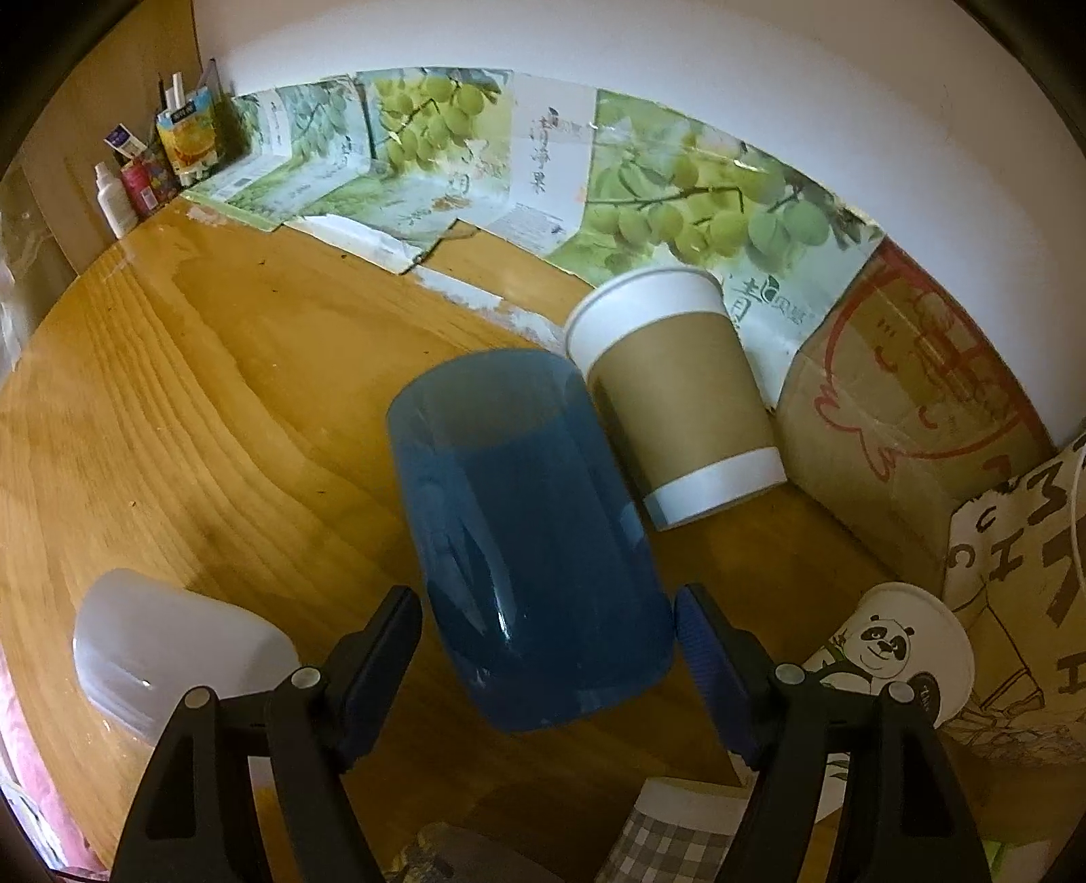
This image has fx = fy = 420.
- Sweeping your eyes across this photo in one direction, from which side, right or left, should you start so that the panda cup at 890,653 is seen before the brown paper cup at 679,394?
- right
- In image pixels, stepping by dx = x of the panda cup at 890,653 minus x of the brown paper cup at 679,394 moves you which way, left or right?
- right
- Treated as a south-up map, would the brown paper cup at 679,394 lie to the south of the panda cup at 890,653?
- yes
